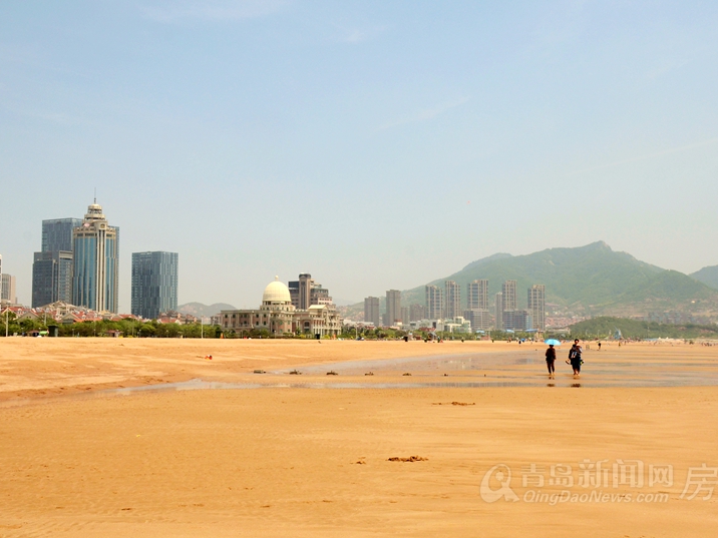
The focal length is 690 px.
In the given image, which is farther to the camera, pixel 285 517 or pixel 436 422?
pixel 436 422

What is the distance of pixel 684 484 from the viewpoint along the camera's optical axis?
9.49 metres

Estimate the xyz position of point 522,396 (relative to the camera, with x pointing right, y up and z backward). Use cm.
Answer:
(596, -464, -2474)

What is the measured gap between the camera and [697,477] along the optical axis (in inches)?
391

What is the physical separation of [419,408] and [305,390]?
340 inches

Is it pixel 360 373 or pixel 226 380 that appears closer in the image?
pixel 226 380

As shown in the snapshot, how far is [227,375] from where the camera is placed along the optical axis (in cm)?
3915

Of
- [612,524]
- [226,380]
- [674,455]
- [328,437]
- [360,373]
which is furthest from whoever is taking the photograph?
[360,373]

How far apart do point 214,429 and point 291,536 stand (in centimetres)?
926

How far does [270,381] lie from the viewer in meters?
33.9

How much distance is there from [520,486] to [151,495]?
196 inches

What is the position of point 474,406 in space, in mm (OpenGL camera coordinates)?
(3555, -4224, -20952)

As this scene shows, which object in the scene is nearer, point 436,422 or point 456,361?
point 436,422

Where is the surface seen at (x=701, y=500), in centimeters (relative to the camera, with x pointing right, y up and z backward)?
(437, -296, -857)

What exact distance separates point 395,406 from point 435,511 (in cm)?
1311

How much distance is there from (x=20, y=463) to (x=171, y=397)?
13.0 metres

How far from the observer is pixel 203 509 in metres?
8.49

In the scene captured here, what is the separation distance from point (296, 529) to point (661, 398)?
803 inches

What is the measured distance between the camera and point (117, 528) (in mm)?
7651

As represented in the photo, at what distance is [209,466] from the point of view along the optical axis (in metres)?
11.4

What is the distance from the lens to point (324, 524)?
767cm

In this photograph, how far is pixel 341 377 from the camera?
37.9 meters

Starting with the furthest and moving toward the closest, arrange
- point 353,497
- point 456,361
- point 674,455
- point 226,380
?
point 456,361
point 226,380
point 674,455
point 353,497
